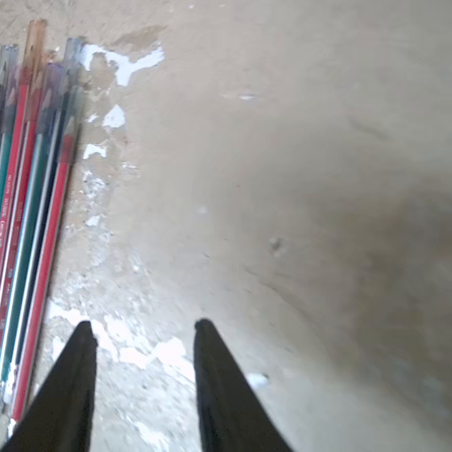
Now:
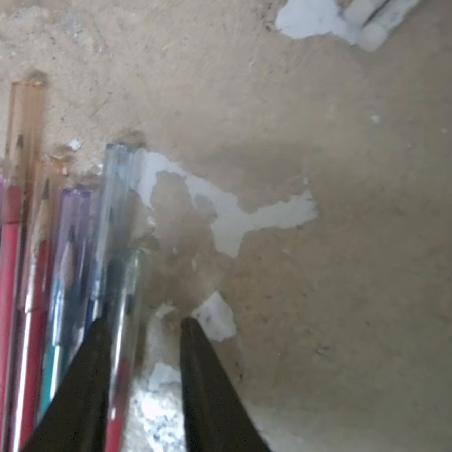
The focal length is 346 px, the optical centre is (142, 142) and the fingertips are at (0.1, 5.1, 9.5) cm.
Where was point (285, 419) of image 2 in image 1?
[146, 160]
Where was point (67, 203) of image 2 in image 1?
[49, 70]
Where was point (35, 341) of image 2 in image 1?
[30, 136]
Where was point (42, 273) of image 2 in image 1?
[36, 103]
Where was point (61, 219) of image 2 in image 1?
[46, 78]
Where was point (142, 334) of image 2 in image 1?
[80, 129]
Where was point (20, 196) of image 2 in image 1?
[29, 72]
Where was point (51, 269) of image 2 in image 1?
[40, 101]
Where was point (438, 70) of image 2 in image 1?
out of view
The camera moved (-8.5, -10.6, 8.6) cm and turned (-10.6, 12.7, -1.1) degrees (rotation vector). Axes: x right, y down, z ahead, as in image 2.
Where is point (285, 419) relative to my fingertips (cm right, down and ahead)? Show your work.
Same point in image 1: (146, 160)
Lens distortion: small
Corrected for the turn = (146, 160) rotated by (10.6, -12.7, 1.1) degrees = (68, 94)
Parallax in y = 94 - 419 = -325 px
Pixels from centre = 94 - 142 = -48 px
Depth = (focal length * move down - pixels from centre * move ahead) / parallax = (346 * (-10.6) - (-48) * 8.6) / (-325) = (-3667.6 - (-412.8)) / (-325) = -3254.8 / (-325) = 10.0 cm
Right of the camera: about 4.2 cm
Down from the camera: about 7.5 cm
Offset = (right, down, depth) - fingertips = (4.2, 7.5, 10.0) - (0.1, 5.1, 9.5) = (4.1, 2.4, 0.5) cm
Would closing now pinch that exact spot? no
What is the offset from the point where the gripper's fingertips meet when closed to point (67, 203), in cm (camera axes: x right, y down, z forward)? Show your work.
Same point in image 1: (49, 70)
Lens distortion: small
Corrected for the turn = (49, 70) rotated by (10.6, -12.7, 1.1) degrees = (-47, -14)
Parallax in y = -14 - 203 = -217 px
Pixels from centre = -14 - 142 = -156 px
Depth = (focal length * move down - pixels from centre * move ahead) / parallax = (346 * (-10.6) - (-156) * 8.6) / (-217) = (-3667.6 - (-1341.6)) / (-217) = -2326 / (-217) = 10.7 cm
Right of the camera = (x - centre x) * depth / focal length = (67 - 142) * 10.7 / 346 = -2.3 cm
Down from the camera = (y - centre y) * depth / focal length = (203 - 142) * 10.7 / 346 = 1.9 cm
Offset = (right, down, depth) - fingertips = (-2.3, 1.9, 10.7) - (0.1, 5.1, 9.5) = (-2.4, -3.2, 1.2) cm
Would closing now pinch that exact spot? no
